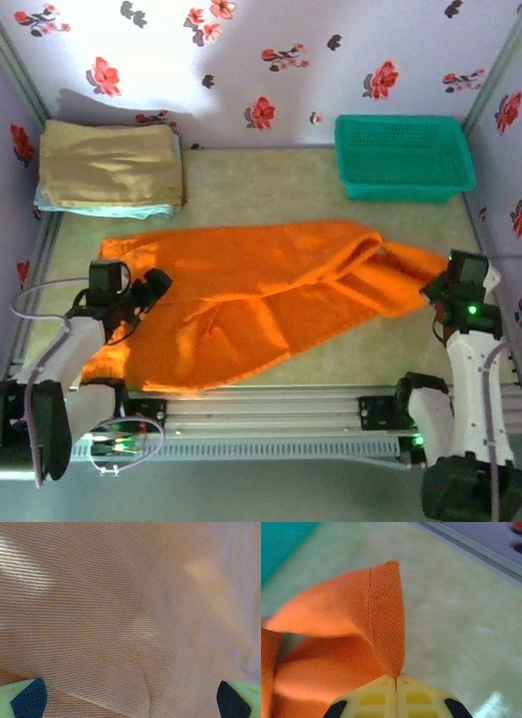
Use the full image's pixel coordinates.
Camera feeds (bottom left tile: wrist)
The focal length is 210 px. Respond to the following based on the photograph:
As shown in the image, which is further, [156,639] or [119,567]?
[156,639]

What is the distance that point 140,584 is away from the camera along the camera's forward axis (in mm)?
138

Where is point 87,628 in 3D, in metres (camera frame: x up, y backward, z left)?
(-0.005, -0.119, 0.025)

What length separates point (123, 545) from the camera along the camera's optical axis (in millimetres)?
125

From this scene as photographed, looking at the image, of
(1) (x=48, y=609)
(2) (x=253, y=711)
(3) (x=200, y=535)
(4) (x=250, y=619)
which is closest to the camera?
(2) (x=253, y=711)

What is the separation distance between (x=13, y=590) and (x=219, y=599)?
17.7cm

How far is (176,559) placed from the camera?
0.156m

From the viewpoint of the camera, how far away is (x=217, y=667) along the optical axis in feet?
0.709

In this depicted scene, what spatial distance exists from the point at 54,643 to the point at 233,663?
0.206 m

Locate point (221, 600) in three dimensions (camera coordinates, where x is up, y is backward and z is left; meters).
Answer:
(0.019, -0.205, -0.091)

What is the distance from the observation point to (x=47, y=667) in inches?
4.24

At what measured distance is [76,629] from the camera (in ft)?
0.376

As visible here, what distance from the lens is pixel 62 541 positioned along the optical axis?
0.337 ft

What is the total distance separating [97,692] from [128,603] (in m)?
0.059

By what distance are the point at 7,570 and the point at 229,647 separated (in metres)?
0.221

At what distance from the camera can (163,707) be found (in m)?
0.167

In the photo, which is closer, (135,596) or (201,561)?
(135,596)
